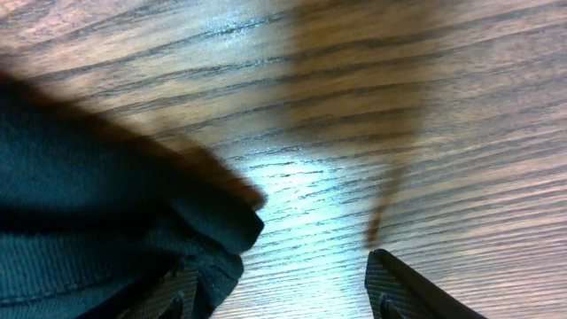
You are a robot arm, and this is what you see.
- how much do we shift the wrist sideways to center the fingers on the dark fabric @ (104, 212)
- Left by 0.052 m
